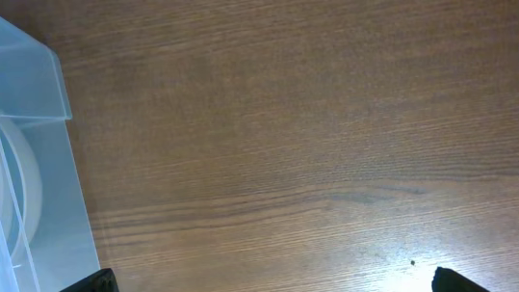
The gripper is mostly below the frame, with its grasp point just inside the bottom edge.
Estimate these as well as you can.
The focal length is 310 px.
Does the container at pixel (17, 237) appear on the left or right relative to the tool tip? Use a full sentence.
To reach the container at pixel (17, 237), the hand has to go left.
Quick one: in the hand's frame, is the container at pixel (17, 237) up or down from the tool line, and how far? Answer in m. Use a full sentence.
In the tool frame, the vertical correction needed to align with the container at pixel (17, 237) is 0.059 m down.
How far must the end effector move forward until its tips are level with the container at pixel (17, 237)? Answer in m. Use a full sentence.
The gripper's remaining advance to be level with the container at pixel (17, 237) is 0.103 m.
